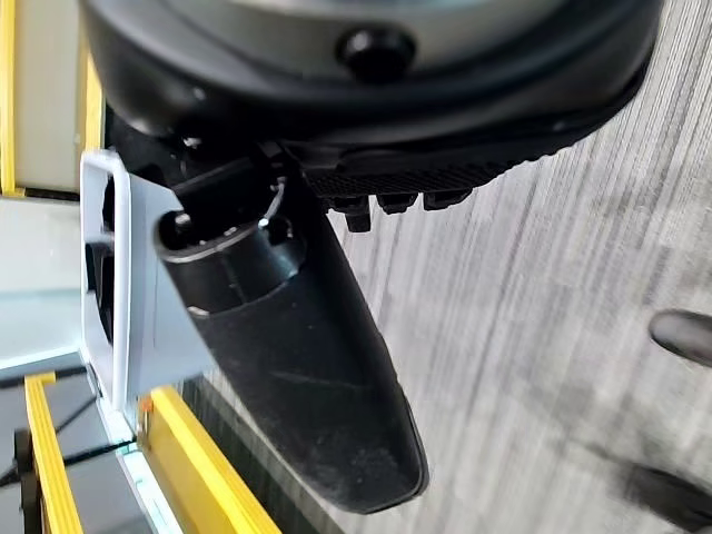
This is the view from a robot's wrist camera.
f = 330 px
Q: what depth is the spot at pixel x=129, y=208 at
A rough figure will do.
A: about 24 in
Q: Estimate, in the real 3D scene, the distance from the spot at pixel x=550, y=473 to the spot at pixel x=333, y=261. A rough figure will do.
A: about 27 in
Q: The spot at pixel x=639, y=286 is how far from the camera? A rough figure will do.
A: about 19 in
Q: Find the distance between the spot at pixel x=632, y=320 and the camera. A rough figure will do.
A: about 19 in
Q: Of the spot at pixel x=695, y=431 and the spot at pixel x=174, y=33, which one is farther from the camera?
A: the spot at pixel x=695, y=431
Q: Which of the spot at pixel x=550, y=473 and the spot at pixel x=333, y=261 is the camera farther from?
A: the spot at pixel x=550, y=473
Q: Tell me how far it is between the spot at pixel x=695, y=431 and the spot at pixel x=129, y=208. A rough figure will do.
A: about 37 in
